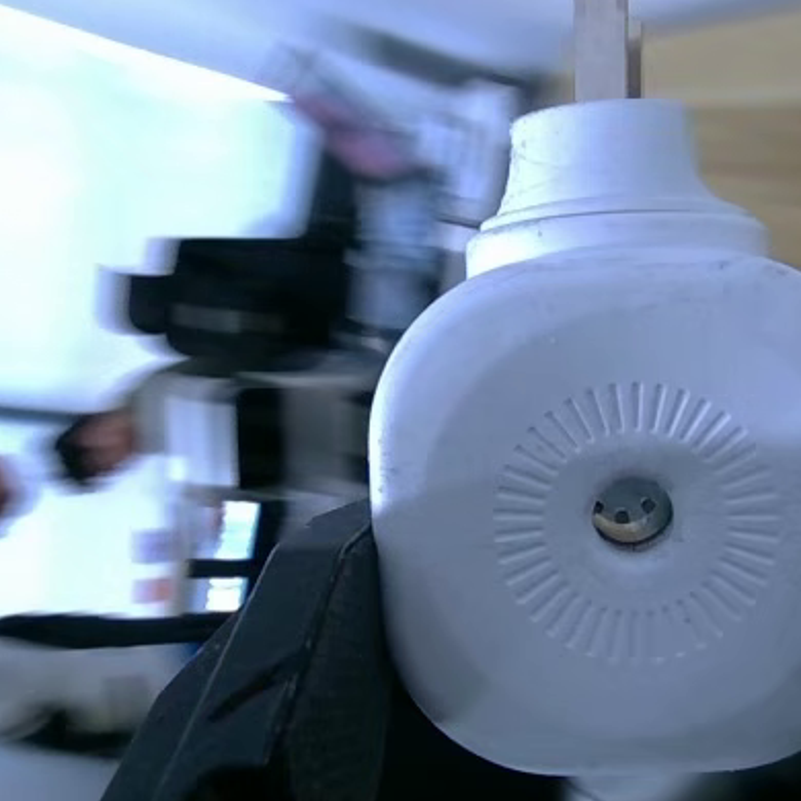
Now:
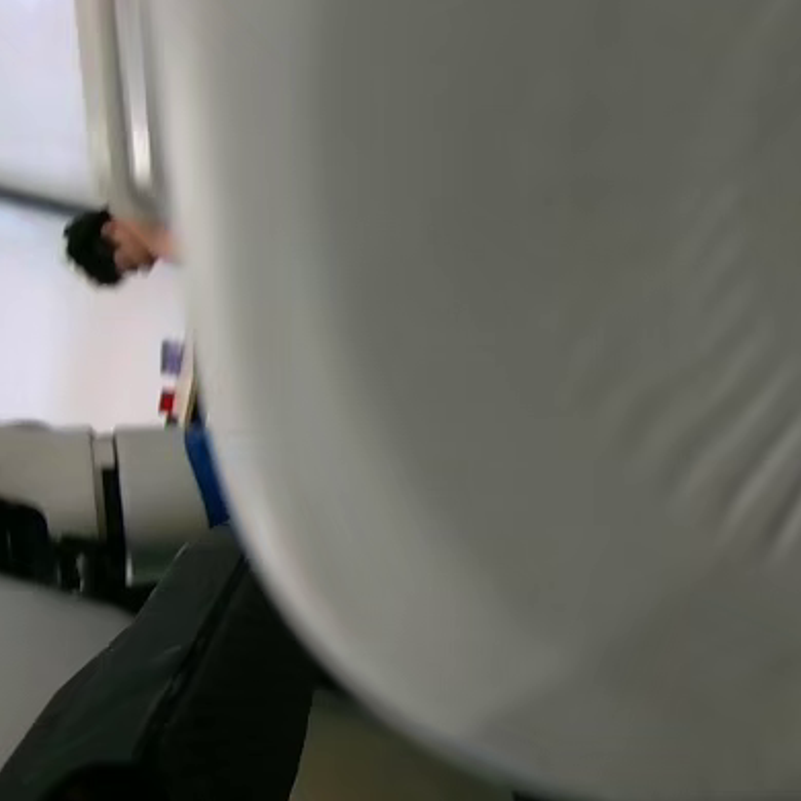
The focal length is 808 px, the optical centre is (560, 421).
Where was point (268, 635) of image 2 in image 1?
on the gripper
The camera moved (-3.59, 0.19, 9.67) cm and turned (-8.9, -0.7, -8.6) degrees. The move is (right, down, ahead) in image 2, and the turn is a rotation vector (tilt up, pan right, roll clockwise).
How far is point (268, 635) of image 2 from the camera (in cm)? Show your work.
Match in image 1: it moves with the camera, so can't triangulate
Depth ≈ 7.6 cm
